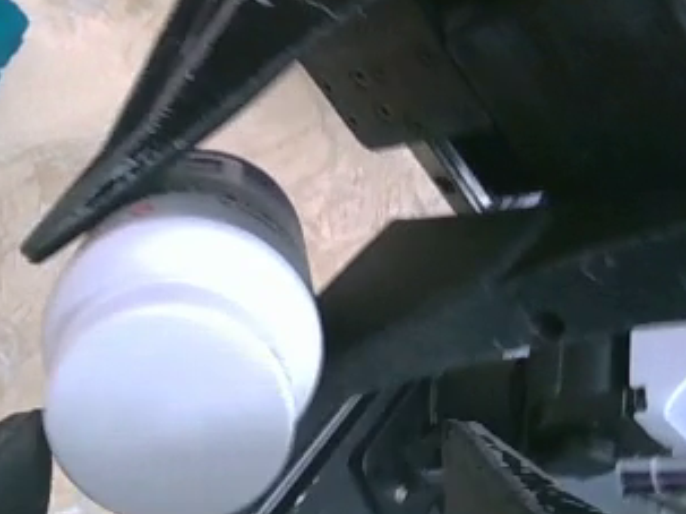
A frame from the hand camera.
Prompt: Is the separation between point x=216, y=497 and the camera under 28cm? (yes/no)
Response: yes

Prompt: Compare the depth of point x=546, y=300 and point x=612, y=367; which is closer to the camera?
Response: point x=546, y=300

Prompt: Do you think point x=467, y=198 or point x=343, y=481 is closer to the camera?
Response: point x=467, y=198

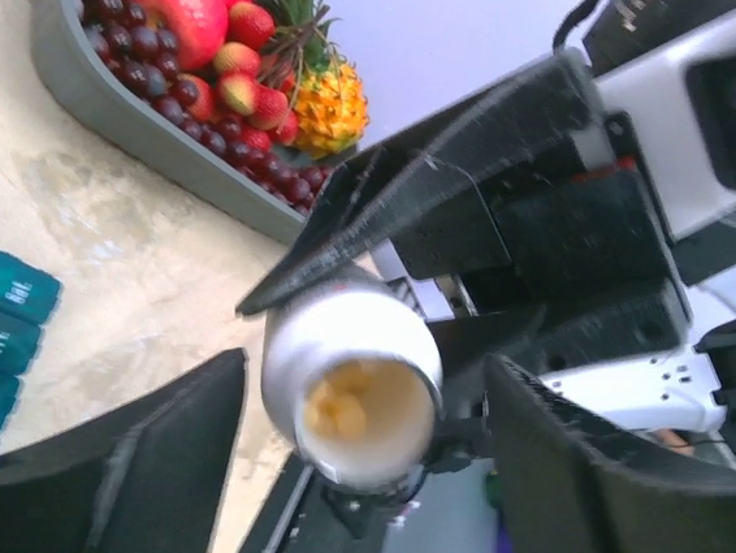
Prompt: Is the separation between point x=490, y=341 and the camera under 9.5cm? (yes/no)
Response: no

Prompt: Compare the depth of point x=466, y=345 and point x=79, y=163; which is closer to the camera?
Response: point x=466, y=345

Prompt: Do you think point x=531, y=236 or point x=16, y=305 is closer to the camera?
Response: point x=531, y=236

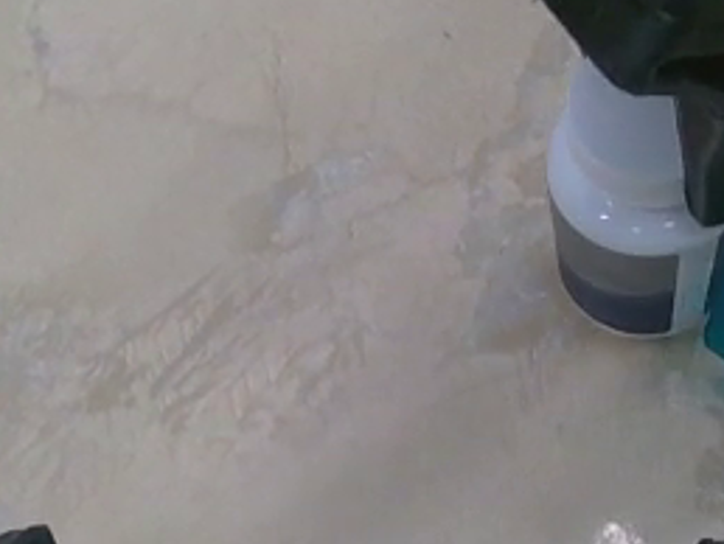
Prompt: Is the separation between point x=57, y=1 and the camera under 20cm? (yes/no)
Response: no

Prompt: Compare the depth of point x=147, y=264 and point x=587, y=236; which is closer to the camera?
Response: point x=587, y=236

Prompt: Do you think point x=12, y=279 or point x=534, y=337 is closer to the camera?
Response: point x=534, y=337

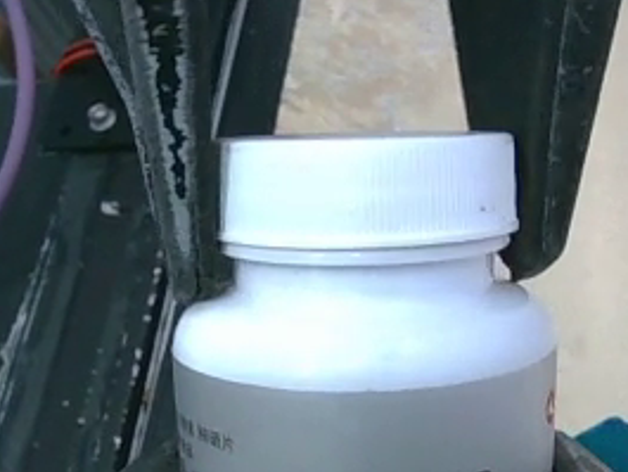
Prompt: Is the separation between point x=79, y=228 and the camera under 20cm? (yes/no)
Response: no

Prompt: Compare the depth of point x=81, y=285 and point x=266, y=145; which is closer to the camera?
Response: point x=266, y=145

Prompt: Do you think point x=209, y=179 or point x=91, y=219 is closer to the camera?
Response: point x=209, y=179

